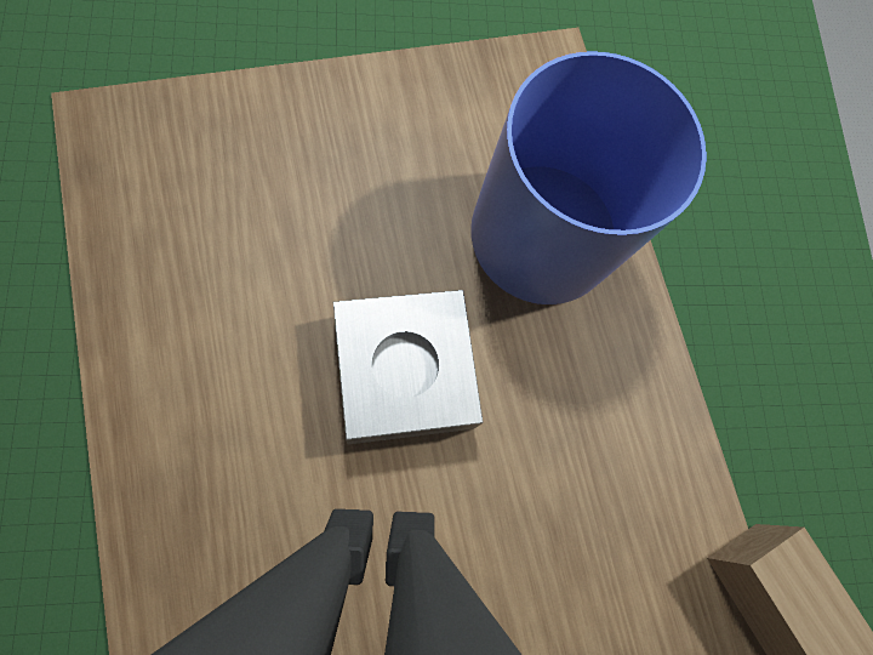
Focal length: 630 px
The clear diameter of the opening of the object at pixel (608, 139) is 9 cm.
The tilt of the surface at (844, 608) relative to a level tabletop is 0°.
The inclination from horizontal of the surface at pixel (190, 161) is 0°.
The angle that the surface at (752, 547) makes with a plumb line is 0°.
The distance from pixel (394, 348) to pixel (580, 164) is 16 cm.
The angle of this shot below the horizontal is 73°.
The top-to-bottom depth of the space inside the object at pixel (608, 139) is 10 cm.
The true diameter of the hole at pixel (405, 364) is 3 cm.
